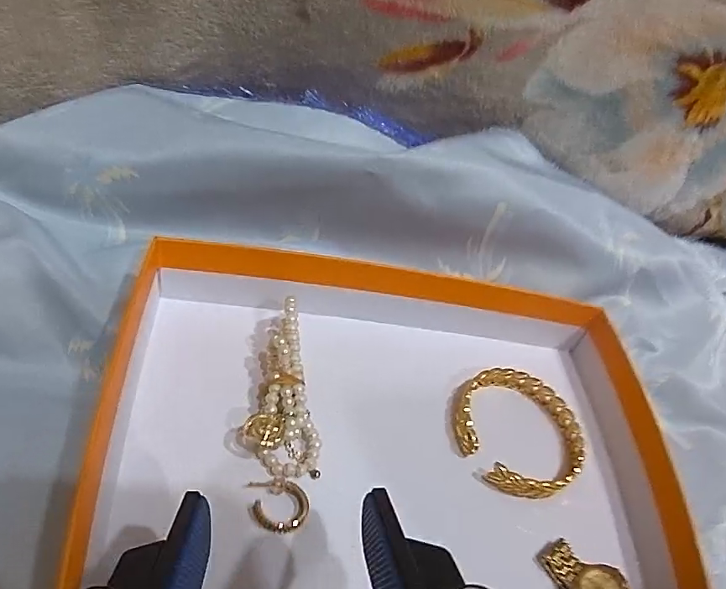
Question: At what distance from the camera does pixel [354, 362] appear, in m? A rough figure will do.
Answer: 0.20

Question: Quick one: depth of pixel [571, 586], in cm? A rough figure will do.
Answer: 15

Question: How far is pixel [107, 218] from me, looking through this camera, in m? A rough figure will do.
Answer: 0.21

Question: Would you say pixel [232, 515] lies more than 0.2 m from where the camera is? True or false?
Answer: false

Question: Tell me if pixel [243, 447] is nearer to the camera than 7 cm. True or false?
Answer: false

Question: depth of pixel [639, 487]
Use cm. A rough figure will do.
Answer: 18

